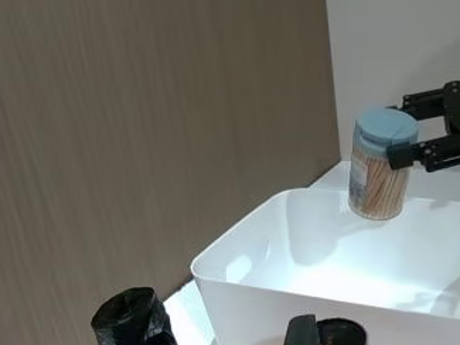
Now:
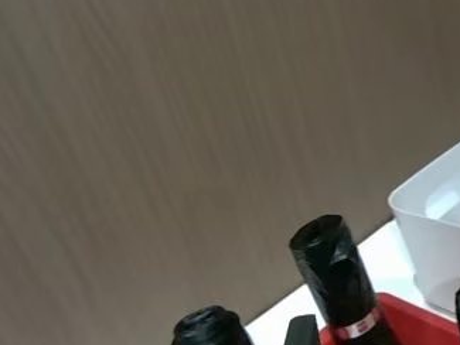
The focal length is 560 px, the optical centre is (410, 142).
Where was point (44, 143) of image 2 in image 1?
out of view
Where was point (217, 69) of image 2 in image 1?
out of view
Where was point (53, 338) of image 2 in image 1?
out of view
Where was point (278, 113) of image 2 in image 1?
[56, 180]
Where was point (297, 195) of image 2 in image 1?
[75, 270]
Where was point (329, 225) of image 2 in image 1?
[138, 300]
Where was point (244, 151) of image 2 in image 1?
[12, 224]
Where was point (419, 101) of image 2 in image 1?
[211, 165]
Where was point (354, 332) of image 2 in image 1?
out of view
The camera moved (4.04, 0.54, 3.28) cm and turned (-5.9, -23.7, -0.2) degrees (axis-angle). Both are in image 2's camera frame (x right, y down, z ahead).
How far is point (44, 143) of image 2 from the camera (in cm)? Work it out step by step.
In image 1: out of view, so can't triangulate
Depth ≈ 42.3 cm
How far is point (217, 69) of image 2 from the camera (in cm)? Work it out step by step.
In image 1: out of view, so can't triangulate
Depth ≈ 51.7 cm
